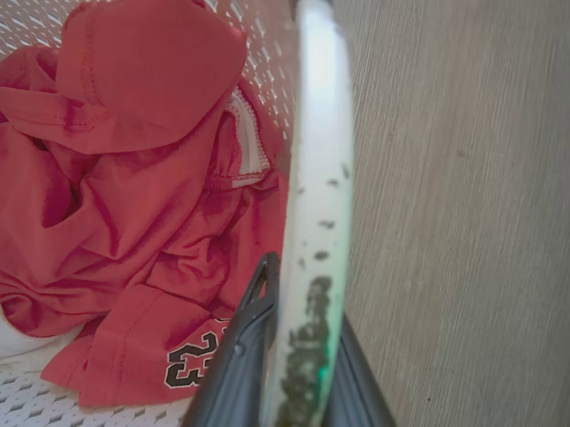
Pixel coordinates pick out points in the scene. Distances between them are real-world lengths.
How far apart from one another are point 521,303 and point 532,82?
175mm

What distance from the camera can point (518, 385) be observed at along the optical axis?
219 millimetres

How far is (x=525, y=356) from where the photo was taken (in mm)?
220

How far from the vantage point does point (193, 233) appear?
0.202 metres

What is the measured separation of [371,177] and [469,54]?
127mm

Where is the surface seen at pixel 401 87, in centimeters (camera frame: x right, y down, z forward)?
(9.6, -10.5, 24.0)

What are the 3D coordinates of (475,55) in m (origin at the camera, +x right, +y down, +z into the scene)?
(0.155, -0.129, 0.233)

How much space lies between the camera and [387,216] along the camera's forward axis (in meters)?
0.237

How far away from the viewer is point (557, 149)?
0.725 feet

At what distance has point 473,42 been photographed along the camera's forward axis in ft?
0.765

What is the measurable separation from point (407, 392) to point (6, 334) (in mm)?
290

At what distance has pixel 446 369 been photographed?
22.5 cm

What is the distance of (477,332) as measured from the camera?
22.3 cm

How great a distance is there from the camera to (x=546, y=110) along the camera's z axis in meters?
0.222

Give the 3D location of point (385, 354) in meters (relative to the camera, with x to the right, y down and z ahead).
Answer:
(0.080, 0.113, 0.232)

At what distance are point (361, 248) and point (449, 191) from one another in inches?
3.23

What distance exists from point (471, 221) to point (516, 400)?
5.62 inches

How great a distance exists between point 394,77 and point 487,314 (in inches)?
7.98
